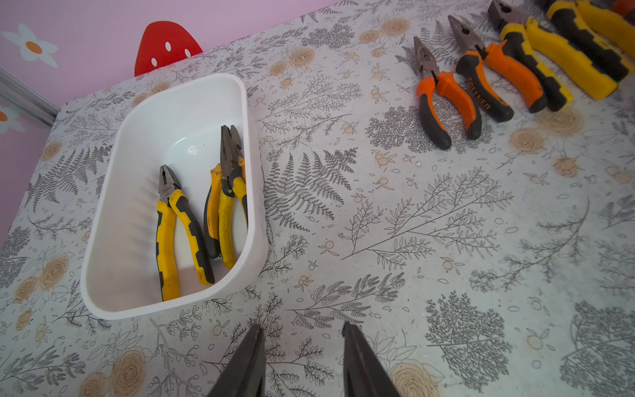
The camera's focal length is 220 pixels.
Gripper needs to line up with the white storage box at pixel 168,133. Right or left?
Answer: left
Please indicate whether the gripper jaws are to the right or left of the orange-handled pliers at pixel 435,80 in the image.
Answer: left
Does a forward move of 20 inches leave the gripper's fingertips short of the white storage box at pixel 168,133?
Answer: no
